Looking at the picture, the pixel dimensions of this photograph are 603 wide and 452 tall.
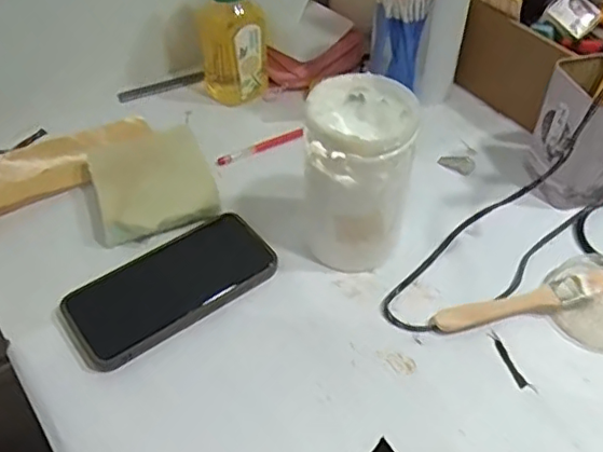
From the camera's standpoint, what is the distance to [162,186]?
0.560m

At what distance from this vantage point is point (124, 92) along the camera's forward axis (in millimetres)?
702

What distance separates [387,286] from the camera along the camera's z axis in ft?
1.657

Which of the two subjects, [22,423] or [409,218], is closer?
[409,218]

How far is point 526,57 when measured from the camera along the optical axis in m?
0.622

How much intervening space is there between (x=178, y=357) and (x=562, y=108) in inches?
14.95

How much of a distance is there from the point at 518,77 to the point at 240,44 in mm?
286

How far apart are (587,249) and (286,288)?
261 millimetres

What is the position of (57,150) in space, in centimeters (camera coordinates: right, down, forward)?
(-23.5, -7.3, 60.0)

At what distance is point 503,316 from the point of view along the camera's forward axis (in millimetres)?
482

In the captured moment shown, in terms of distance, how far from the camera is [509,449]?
0.413 metres

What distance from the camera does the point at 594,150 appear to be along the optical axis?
0.523m

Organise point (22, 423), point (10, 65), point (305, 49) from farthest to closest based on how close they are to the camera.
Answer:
point (22, 423) > point (305, 49) > point (10, 65)

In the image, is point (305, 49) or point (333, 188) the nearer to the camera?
point (333, 188)

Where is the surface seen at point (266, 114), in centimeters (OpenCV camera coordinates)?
(-3.7, -11.9, 66.4)

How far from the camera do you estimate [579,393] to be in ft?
1.452

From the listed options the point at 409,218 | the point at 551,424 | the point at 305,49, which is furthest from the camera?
the point at 305,49

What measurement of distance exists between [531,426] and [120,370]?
0.978ft

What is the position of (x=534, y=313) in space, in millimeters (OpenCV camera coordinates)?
(183, 69, 486)

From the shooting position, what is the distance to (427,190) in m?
0.582

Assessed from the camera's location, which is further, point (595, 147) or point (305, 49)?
point (305, 49)

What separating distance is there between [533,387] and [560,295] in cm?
8.2

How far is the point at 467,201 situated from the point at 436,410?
21.7cm
